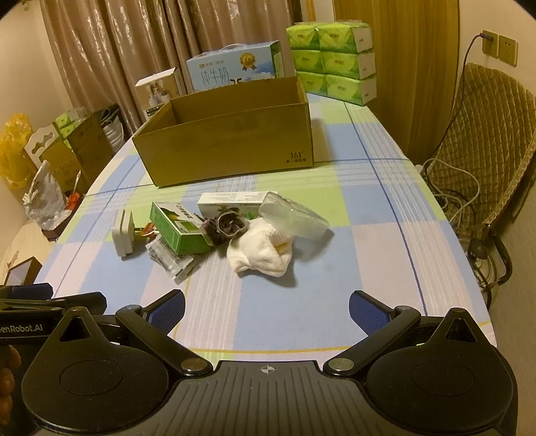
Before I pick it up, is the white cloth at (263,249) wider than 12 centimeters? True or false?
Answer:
False.
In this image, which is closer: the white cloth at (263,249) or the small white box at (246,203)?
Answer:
The white cloth.
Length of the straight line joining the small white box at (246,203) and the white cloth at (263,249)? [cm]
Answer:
~10.6 centimeters.
